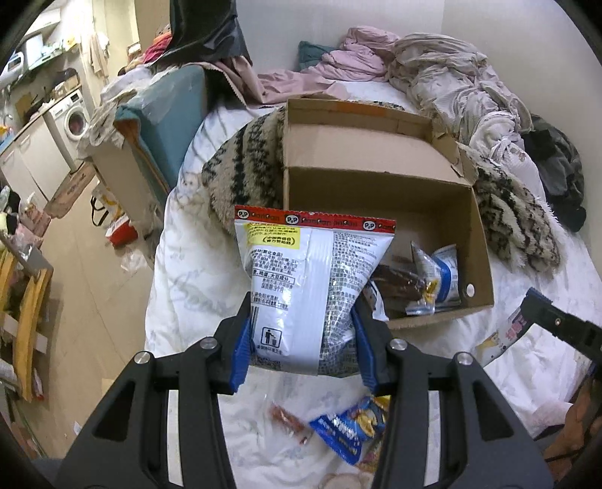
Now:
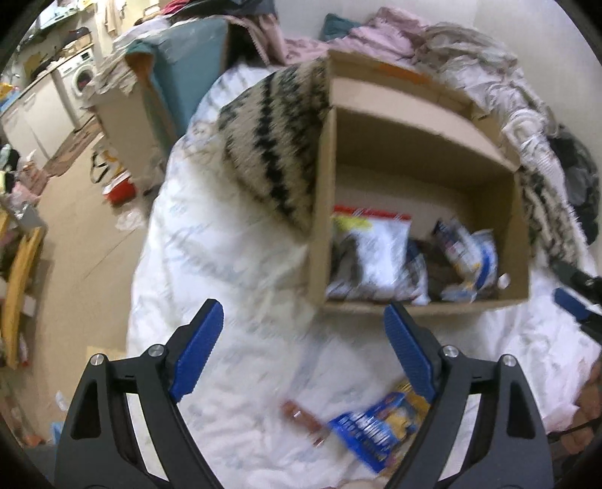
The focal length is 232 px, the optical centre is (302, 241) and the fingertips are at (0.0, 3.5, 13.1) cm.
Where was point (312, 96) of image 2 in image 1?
[276, 150]
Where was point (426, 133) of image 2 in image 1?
[374, 173]
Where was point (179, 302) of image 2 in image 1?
[184, 334]
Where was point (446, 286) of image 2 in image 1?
[409, 303]
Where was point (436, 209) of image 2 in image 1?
[396, 234]
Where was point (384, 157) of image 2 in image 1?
[341, 197]
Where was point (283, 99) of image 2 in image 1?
[252, 155]
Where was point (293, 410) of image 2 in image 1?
[280, 414]
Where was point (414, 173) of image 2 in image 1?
[372, 205]
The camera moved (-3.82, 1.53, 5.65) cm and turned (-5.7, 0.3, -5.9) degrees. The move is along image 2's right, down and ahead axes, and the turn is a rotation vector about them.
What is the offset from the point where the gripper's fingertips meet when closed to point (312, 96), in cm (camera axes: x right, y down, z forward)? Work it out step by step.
Same point in image 1: (276, 150)
Lens distortion: too large to triangulate
Depth by eye ~ 25.9 cm
Right of the camera ~ 1.3 cm
Down from the camera ~ -18.7 cm
Offset = (right, down, depth) - fingertips = (1.3, -18.7, 25.9) - (0.0, 3.5, 13.1) = (1.3, -22.2, 12.8) cm
If I closed now, would that point be between the fingertips? no
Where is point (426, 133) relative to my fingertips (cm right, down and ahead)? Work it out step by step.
Same point in image 1: (374, 173)
Lens distortion: too large to triangulate
Depth by eye ~ 20.3 cm
Right of the camera ~ 13.3 cm
Down from the camera ~ -11.5 cm
Offset = (right, down, depth) - fingertips = (13.3, -11.5, 20.3) - (0.0, 3.5, 13.1) = (13.3, -15.0, 7.2) cm
If I closed now, would that point be between the fingertips? no
